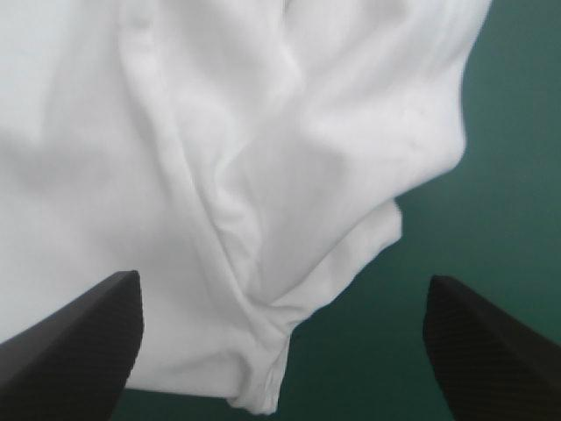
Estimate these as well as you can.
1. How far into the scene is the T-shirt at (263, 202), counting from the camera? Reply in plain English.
From the lens, the T-shirt at (263, 202) is about 7.4 inches away.
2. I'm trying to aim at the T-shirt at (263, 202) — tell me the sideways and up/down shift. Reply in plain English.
In the wrist camera view, aligning the jaws with the T-shirt at (263, 202) takes a move of 0.3 inches left and 0.1 inches up.
